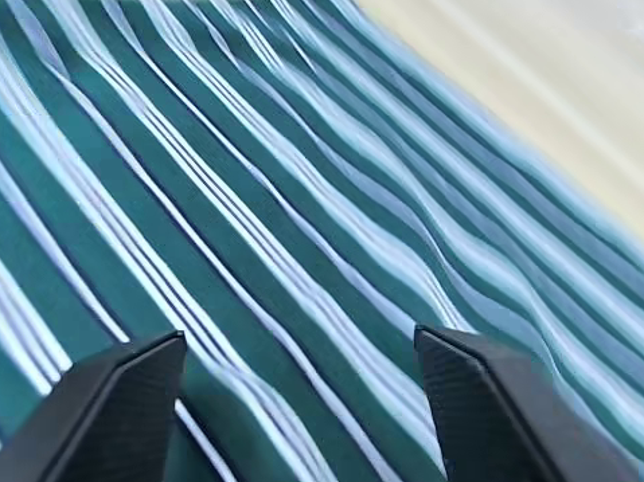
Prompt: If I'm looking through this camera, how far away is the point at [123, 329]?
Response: 11.3 cm.

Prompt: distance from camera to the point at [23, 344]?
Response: 10.3 cm.

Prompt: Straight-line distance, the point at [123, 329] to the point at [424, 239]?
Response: 11.2 cm.

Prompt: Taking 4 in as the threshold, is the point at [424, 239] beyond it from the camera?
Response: Yes.

